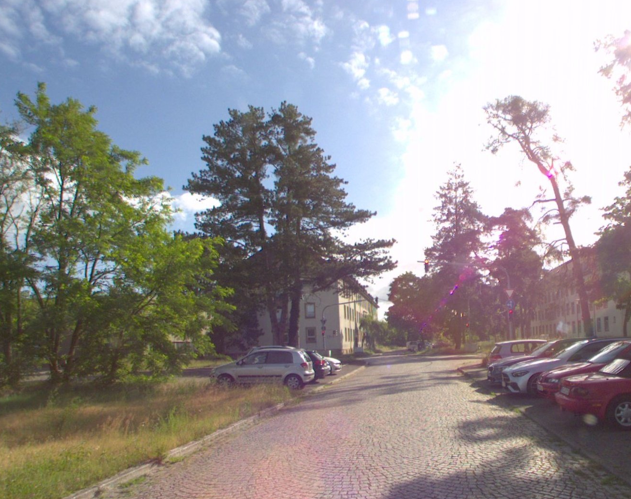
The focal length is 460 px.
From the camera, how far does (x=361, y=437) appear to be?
7144 mm

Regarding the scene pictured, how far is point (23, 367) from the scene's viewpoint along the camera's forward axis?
18.2 meters

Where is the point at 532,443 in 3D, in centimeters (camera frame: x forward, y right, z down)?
(602, 318, 277)

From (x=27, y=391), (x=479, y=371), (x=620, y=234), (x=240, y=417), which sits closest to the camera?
(x=240, y=417)

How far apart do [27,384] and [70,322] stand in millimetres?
2442

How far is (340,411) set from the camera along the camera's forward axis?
10308mm

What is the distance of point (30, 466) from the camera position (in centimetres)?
606

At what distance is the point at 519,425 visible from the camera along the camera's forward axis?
7518mm

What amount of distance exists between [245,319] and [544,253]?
4148cm

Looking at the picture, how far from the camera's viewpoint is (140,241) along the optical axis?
745 inches

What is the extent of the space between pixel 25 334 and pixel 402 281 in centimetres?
6103

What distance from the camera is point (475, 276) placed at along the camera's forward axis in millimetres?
52700

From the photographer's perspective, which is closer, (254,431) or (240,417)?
(254,431)

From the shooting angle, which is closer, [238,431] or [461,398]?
[238,431]

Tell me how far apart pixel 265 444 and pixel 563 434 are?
4887 millimetres

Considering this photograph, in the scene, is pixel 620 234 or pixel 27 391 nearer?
pixel 27 391

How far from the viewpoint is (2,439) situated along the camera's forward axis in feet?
30.2

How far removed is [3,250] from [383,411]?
14.9m

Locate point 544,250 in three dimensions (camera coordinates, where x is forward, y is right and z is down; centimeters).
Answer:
(3438, 1799, -23)

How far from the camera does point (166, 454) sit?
691cm

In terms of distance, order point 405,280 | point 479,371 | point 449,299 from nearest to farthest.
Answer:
point 479,371 < point 449,299 < point 405,280

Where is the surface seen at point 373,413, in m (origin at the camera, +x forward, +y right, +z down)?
(9.66, 1.27, 3.48)

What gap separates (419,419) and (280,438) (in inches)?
105
